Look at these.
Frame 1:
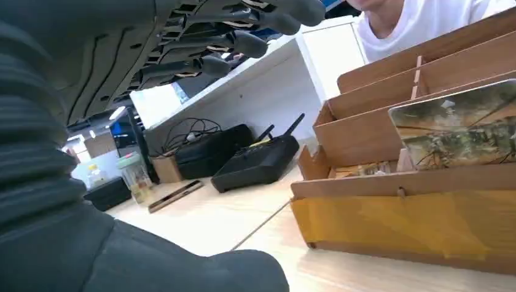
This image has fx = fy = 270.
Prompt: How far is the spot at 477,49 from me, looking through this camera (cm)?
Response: Approx. 21.4 cm.

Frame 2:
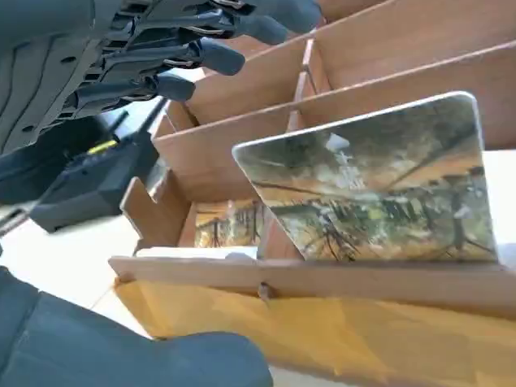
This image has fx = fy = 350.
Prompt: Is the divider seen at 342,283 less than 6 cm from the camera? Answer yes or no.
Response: No.

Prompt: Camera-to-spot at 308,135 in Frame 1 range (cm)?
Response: Approx. 72.4 cm.

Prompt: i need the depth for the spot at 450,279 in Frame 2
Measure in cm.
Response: Approx. 9.5 cm.

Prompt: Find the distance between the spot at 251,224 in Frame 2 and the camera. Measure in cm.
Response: Approx. 20.2 cm.

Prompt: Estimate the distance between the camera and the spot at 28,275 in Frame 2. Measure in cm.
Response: Approx. 37.2 cm.

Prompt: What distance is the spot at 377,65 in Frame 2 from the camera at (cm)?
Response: Approx. 18.9 cm.

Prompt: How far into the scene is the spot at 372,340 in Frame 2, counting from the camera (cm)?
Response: Approx. 12.3 cm.

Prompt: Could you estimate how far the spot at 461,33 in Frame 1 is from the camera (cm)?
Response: Approx. 23.5 cm.

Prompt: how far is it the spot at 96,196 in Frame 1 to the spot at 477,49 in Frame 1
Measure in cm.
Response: Approx. 114.3 cm.

